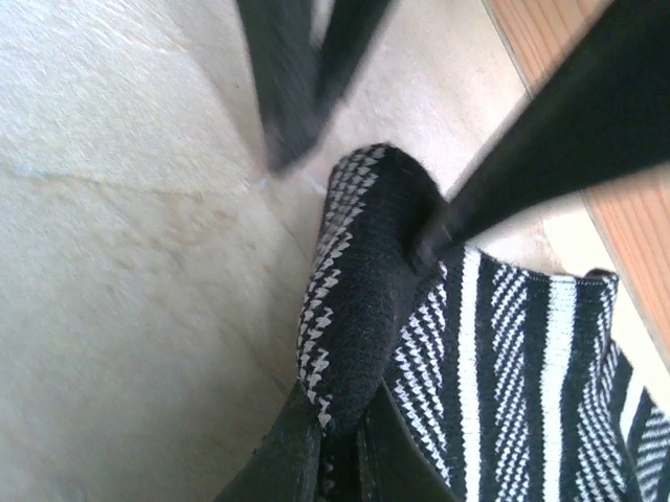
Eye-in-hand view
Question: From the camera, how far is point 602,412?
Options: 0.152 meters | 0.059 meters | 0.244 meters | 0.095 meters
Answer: 0.152 meters

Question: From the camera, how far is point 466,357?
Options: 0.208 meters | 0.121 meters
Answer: 0.121 meters

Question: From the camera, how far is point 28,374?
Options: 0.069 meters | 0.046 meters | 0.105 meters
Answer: 0.069 meters

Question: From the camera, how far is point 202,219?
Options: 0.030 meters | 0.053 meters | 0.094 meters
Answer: 0.094 meters

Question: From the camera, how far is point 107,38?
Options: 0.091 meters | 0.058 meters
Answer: 0.091 meters

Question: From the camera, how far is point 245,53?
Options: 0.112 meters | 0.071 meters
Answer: 0.112 meters

